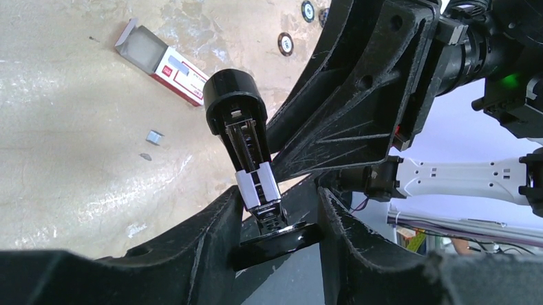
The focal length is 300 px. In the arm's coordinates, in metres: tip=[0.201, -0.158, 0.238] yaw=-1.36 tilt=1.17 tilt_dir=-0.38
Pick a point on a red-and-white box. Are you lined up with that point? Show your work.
Red-and-white box: at (140, 47)
Spot straight below the gripper: (98, 170)
Offset right in the image ≈ 0.031 m
Offset up in the image ≈ 0.127 m
Image right, in the arm's axes = (cos(yaw), sin(yaw)) = (cos(-1.36), sin(-1.36)) = (0.209, -0.978)
Image up, in the arm's axes = (-sin(yaw), cos(yaw)) = (0.978, 0.209)
Move = offset right * image right + offset up * image up = 0.031 * (0.209, -0.978) + 0.127 * (0.978, 0.209) = (0.131, -0.004) m
New position = tip + move = (0.201, -0.158) + (0.131, -0.004) = (0.332, -0.162) m
Length of the move = sqrt(0.131^2 + (-0.004)^2) = 0.131 m
Lined up (within 0.02 m)? 0.131 >= 0.02, so no
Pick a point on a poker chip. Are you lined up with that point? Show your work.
Poker chip: at (284, 38)
Spot straight below the gripper: (98, 170)
Offset right in the image ≈ 0.270 m
Offset up in the image ≈ 0.211 m
Image right, in the arm's axes = (cos(yaw), sin(yaw)) = (cos(-1.36), sin(-1.36)) = (0.209, -0.978)
Image up, in the arm's axes = (-sin(yaw), cos(yaw)) = (0.978, 0.209)
Move = offset right * image right + offset up * image up = 0.270 * (0.209, -0.978) + 0.211 * (0.978, 0.209) = (0.263, -0.220) m
New position = tip + move = (0.201, -0.158) + (0.263, -0.220) = (0.464, -0.378) m
Length of the move = sqrt(0.263^2 + (-0.220)^2) = 0.343 m
Lined up (within 0.02 m)? 0.343 >= 0.02, so no
